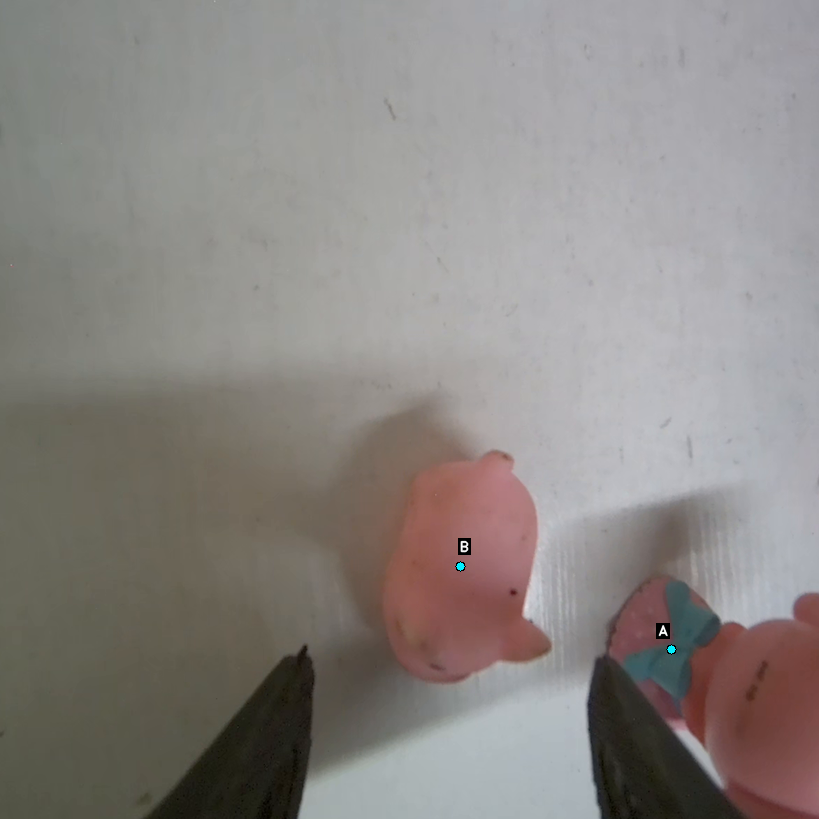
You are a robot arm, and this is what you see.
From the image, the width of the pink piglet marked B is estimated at 0.031m.
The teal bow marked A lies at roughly 0.122m from the camera.
